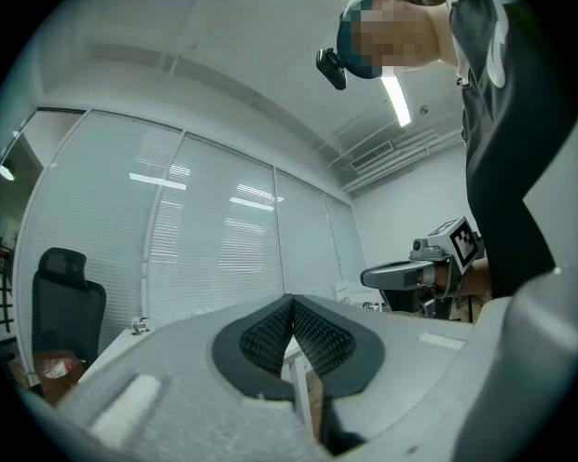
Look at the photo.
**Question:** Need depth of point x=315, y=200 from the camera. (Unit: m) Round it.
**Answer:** 2.2

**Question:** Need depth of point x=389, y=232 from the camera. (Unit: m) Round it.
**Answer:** 2.6

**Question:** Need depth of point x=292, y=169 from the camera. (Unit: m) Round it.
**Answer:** 2.0

